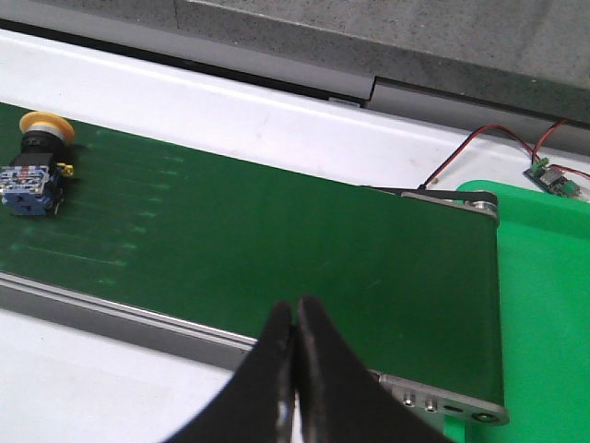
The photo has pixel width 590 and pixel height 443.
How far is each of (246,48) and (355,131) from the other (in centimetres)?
15.1

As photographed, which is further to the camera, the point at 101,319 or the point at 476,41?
the point at 476,41

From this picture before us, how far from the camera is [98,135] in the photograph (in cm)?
38.1

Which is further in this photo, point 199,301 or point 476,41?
point 476,41

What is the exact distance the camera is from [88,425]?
0.31m

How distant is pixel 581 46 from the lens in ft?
1.59

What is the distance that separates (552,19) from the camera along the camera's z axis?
1.688 ft

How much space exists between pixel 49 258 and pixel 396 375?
239 mm

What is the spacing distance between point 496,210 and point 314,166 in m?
0.18

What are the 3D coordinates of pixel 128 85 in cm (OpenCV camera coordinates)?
(-18.7, -14.4, 52.3)

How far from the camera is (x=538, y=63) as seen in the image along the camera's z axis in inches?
18.02

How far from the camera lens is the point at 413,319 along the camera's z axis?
30.3cm

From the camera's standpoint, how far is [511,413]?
33.2cm

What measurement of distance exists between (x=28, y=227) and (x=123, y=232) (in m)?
0.07

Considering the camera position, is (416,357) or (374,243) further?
(374,243)

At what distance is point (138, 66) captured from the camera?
544 mm

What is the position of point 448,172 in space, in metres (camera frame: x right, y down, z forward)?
(0.166, -0.041, 0.482)

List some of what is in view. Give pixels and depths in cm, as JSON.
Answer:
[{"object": "green tray", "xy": [544, 305], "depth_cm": 38.9}, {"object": "button", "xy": [36, 165], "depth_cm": 32.5}]
